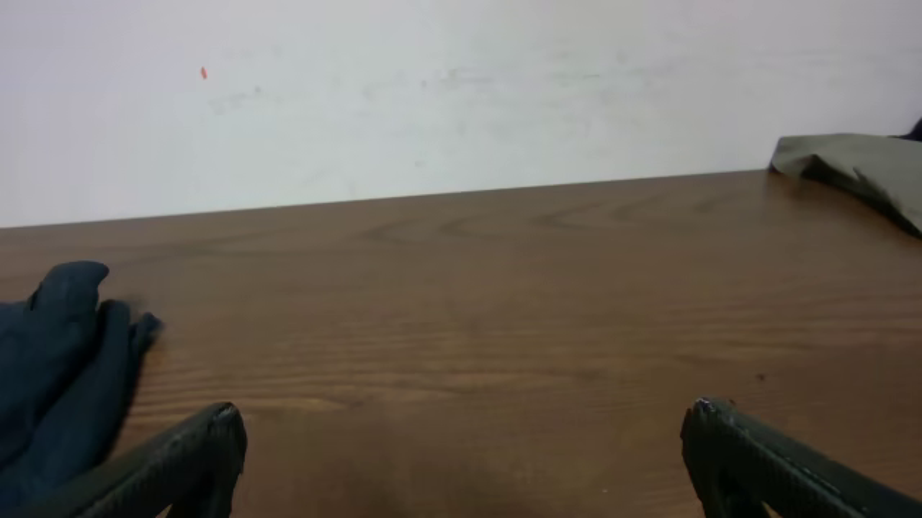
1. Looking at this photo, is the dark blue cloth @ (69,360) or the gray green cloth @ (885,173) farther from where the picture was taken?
The gray green cloth.
